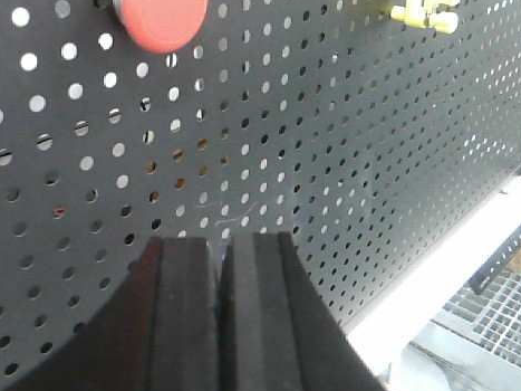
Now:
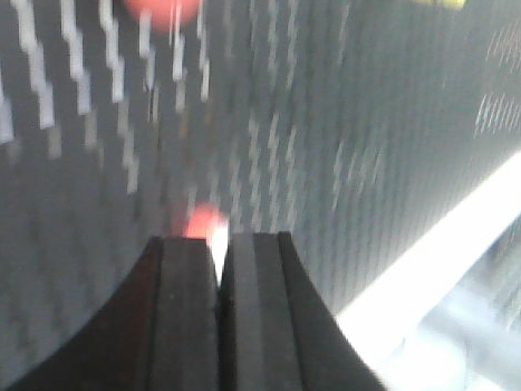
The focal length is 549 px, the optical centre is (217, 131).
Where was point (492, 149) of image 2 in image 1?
[478, 174]
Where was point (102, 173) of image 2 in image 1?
[96, 194]
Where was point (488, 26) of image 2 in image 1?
[474, 53]
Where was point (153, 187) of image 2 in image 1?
[146, 208]
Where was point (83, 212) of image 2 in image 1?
[76, 233]
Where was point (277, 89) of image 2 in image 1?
[270, 112]
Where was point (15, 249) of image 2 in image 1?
[6, 270]
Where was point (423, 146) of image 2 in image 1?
[411, 171]
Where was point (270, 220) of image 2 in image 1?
hidden
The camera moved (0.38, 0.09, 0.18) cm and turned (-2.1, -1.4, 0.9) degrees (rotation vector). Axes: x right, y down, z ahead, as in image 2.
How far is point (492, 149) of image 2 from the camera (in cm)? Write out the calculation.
Same point in image 1: (478, 174)
Lens distortion: small
Corrected for the turn = (478, 174) rotated by (2.1, 1.4, -0.9) degrees = (495, 150)
Shift in x = 495 - 492 = 3 px, too small to triangulate
Depth by eye ≈ 58.6 cm
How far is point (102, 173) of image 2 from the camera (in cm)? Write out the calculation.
Same point in image 1: (96, 194)
Lens distortion: small
Corrected for the turn = (96, 194) rotated by (2.1, 1.4, -0.9) degrees = (111, 175)
Shift in x = 111 - 102 = 9 px, too small to triangulate
Depth by eye ≈ 23.8 cm
